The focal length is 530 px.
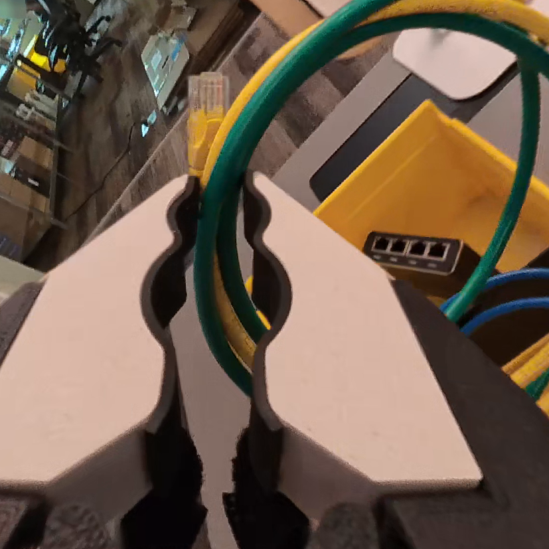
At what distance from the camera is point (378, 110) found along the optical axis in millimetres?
597

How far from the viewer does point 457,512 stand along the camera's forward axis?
0.066m

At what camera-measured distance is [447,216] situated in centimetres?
46.6

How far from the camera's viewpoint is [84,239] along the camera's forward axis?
3.316 meters

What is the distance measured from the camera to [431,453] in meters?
0.071
